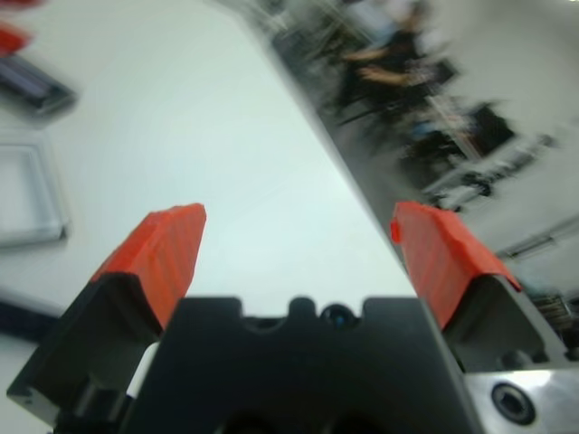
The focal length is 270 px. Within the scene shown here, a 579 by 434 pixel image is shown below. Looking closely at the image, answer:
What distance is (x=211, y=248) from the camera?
31.9 centimetres

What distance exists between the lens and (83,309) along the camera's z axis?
2.43 inches

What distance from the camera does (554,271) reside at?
2.556 m

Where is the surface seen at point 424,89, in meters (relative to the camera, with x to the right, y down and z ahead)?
(1.341, -1.528, 2.853)

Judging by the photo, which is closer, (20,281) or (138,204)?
(20,281)

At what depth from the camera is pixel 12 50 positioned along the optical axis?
0.260m

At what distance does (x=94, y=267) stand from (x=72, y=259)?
0.66 inches

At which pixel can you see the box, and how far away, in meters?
(27, 194), 0.227 meters

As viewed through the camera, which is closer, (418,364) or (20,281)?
(418,364)

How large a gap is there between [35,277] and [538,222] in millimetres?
3686

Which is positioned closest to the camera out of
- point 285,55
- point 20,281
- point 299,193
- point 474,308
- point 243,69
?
point 474,308

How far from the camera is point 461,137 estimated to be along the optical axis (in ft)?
10.106

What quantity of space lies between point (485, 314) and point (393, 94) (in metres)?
3.449

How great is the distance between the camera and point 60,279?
0.215 metres

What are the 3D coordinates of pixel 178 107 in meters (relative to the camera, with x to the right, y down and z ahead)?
(-0.184, -0.195, 0.415)

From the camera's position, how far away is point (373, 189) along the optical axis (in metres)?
2.739

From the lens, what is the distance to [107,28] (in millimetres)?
410

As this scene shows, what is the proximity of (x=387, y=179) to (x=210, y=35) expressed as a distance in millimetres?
2770
